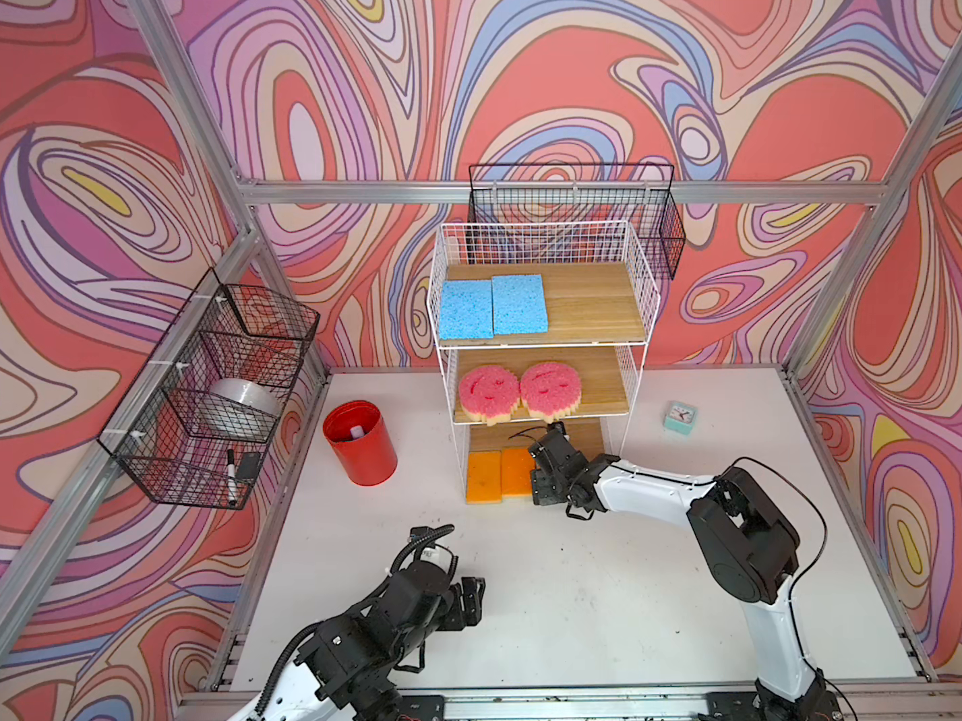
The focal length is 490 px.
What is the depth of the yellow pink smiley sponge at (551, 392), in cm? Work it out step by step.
Physical size ~ 10.0 cm
Edge pixels: (520, 392), (582, 392)
Size in the image = 582 - 520 = 62 px
Depth = focal length * physical size / size in the image = 490 * 10.0 / 62 = 79.0 cm
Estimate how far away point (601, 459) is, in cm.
75.3
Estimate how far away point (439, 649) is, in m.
0.825
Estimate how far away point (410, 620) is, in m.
0.583
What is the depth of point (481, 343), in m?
0.696
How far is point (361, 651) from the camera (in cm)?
54.2
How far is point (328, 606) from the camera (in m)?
0.592
